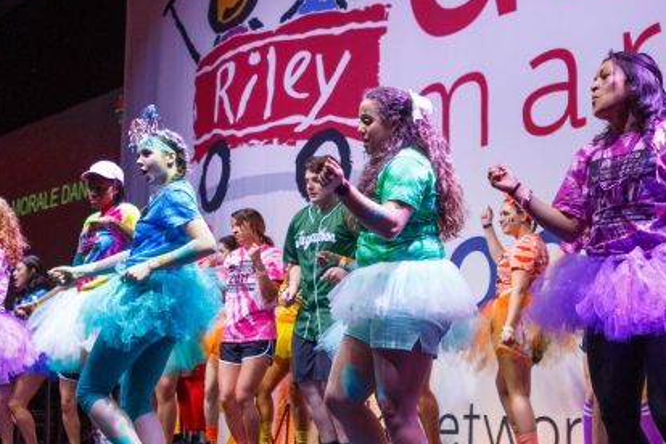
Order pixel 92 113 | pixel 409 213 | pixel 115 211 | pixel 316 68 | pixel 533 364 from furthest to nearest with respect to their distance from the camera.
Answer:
pixel 92 113 > pixel 316 68 > pixel 533 364 > pixel 115 211 > pixel 409 213

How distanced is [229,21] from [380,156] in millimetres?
5834

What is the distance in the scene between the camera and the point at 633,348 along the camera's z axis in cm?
247

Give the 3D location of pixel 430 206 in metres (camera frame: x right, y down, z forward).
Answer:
(0.32, -0.05, 3.05)

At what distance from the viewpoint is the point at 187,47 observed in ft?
30.1

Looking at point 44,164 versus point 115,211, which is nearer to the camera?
point 115,211

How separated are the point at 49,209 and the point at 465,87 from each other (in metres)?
6.38

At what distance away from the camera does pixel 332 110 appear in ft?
24.4

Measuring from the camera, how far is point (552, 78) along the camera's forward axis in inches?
226

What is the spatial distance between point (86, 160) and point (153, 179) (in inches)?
282

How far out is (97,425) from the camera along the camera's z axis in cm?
344

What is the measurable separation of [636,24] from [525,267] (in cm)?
167

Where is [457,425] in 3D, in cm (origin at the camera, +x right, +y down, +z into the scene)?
(82, 133, 613)

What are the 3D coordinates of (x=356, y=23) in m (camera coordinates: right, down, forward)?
(0.19, -1.56, 7.32)

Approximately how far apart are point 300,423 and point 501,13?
3059mm

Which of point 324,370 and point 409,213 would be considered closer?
point 409,213

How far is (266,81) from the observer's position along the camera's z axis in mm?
8125

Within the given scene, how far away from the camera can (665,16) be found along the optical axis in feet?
16.9

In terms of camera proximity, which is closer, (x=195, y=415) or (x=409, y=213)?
(x=409, y=213)

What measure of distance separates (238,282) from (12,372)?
1446 millimetres

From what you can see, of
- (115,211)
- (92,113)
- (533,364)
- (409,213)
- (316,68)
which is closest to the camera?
(409,213)

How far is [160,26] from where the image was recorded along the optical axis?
9601mm

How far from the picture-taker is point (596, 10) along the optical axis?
218 inches
